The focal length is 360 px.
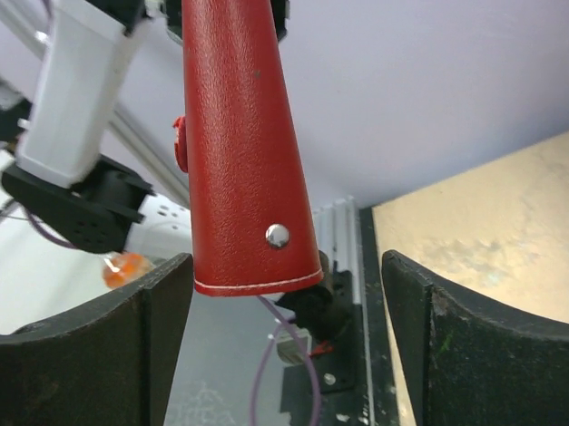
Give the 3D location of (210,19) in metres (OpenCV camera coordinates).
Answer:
(-0.028, -0.074, 0.136)

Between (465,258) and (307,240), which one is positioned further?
(465,258)

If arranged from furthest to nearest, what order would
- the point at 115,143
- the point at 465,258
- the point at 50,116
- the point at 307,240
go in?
the point at 115,143 → the point at 465,258 → the point at 50,116 → the point at 307,240

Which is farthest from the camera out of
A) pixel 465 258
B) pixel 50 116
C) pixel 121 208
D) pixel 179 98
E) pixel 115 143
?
pixel 115 143

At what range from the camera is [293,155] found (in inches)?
5.48

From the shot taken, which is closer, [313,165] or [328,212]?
[313,165]

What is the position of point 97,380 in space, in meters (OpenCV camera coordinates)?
(-0.039, 0.035, 0.073)

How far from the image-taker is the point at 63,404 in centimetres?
6.5

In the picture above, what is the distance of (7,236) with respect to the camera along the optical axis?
248.7 cm

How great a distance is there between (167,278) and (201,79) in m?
0.075

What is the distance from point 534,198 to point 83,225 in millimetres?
593

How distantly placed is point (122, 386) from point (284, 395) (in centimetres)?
47.7

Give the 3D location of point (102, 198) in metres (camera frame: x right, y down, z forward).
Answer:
(-0.196, -0.015, 0.384)

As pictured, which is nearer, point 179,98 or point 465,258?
point 465,258

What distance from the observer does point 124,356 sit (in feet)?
0.278

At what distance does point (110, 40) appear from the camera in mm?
274

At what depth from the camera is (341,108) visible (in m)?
0.622

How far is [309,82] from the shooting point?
1.964 feet

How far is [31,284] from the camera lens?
2485 millimetres

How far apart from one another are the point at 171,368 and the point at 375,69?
1.865 ft

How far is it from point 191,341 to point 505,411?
72.5cm

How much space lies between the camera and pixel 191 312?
78.9 cm

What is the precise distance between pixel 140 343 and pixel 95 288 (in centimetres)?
320.8
